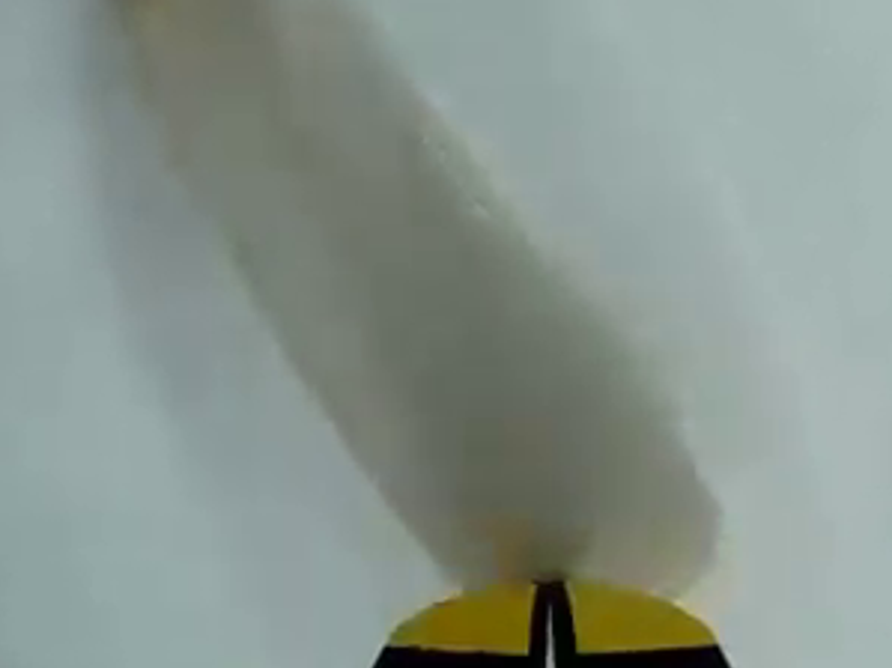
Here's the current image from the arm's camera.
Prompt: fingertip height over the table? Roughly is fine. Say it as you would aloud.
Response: twenty millimetres

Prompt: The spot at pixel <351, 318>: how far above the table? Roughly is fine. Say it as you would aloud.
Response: zero millimetres

